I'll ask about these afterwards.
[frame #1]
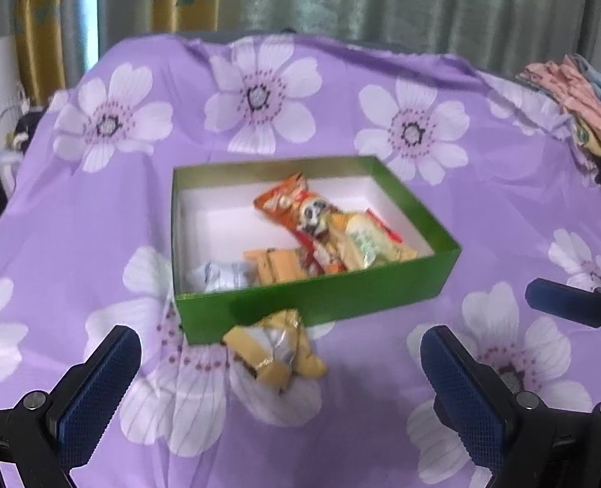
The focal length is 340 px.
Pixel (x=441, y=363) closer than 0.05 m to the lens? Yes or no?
no

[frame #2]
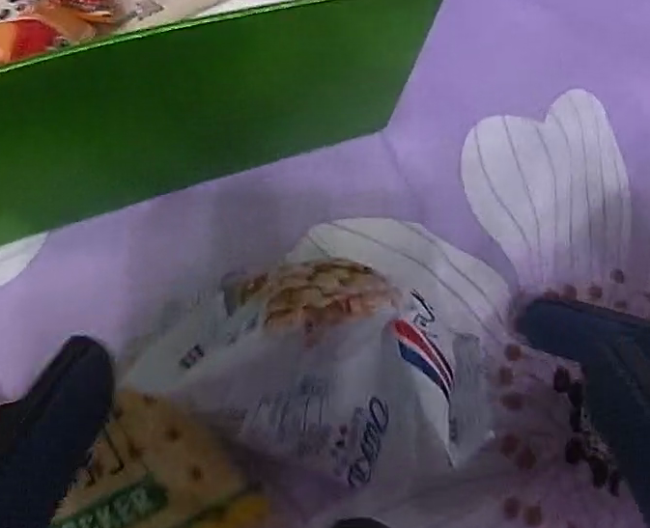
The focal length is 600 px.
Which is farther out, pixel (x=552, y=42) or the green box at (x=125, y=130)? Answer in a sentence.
Pixel (x=552, y=42), it's more distant.

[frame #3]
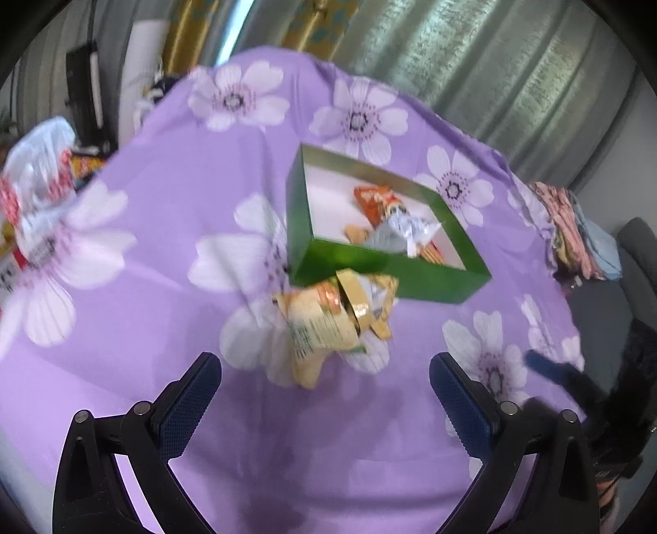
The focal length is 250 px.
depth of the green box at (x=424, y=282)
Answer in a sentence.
Its depth is about 0.280 m.

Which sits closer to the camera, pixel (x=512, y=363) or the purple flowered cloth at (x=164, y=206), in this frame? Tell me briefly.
Closer: the purple flowered cloth at (x=164, y=206)

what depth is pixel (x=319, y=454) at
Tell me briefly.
Estimated at 0.158 m.

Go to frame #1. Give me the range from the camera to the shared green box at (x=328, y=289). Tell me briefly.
Maybe 0.277 m.

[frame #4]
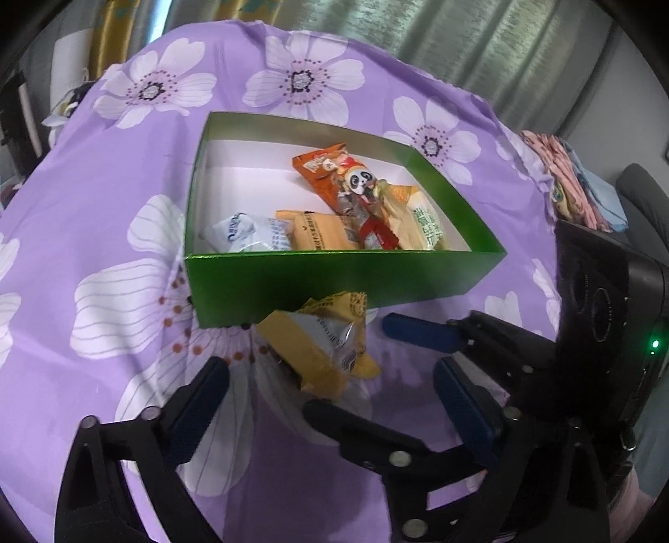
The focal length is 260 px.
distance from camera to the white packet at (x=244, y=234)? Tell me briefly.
Estimated at 0.145 m.

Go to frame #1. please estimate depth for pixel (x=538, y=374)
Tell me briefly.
Estimated at 0.271 m.

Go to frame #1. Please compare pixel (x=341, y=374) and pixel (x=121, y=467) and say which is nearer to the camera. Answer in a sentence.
Pretty sure it's pixel (x=121, y=467).

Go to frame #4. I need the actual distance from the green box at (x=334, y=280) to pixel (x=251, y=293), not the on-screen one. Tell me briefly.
Estimated: 0.048 m.

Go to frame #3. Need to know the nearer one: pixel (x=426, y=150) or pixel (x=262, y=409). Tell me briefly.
Looks like pixel (x=262, y=409).

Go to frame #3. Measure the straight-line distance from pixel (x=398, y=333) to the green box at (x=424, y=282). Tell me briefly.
Estimated: 0.068 m.

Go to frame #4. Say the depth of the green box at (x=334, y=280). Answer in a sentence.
I'd say 0.149 m.

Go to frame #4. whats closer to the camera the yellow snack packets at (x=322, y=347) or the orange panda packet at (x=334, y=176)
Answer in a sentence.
It looks like the yellow snack packets is nearer.

